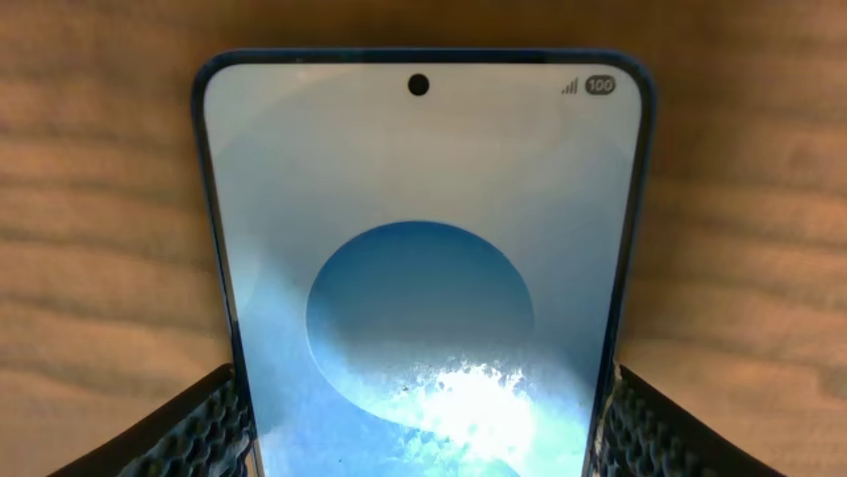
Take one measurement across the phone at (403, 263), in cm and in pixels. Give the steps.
Physical size ≈ 7.1 cm
Edges: (219, 263), (627, 263)
Size in the image = 627 - 219 = 408 px
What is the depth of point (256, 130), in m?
0.067
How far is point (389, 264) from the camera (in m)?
0.074
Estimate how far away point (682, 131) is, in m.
0.076
